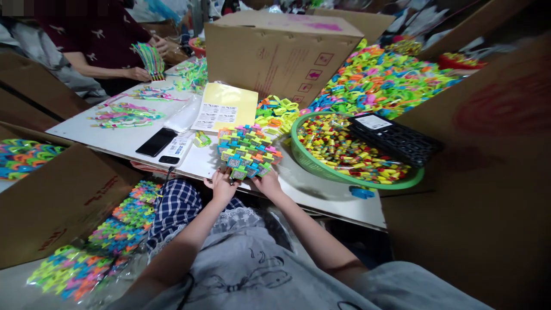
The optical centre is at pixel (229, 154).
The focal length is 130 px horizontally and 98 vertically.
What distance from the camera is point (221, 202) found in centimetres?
35.8

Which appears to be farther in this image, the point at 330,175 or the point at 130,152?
the point at 130,152

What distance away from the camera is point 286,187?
42.8cm

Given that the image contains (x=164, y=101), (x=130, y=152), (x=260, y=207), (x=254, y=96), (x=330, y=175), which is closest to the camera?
(x=330, y=175)

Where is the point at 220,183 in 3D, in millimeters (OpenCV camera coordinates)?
(-26, 111, 391)

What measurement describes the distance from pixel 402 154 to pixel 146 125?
0.808m

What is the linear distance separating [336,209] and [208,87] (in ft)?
2.476

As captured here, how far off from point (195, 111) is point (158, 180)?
2.346ft

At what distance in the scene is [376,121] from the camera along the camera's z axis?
15.22 inches

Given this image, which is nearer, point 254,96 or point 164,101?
point 254,96

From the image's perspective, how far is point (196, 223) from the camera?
1.052ft

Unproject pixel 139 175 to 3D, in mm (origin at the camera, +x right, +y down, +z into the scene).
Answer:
(-581, 176, 868)

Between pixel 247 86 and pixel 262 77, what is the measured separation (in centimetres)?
7.9

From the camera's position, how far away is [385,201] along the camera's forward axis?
1.411 ft

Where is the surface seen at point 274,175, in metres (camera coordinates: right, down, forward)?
(0.132, 0.080, 0.392)

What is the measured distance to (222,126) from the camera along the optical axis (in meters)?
0.537

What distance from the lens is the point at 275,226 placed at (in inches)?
16.78

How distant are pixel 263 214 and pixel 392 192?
41.5cm

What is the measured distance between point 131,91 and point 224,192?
0.792m

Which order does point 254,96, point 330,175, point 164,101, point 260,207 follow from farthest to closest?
point 164,101 → point 254,96 → point 260,207 → point 330,175

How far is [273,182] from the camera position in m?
0.371

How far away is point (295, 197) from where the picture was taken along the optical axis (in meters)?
0.416

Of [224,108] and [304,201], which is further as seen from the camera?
[224,108]
